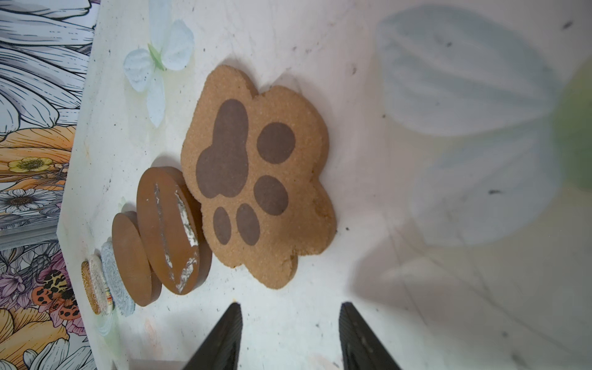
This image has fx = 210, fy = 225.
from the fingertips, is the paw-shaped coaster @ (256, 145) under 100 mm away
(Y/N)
Y
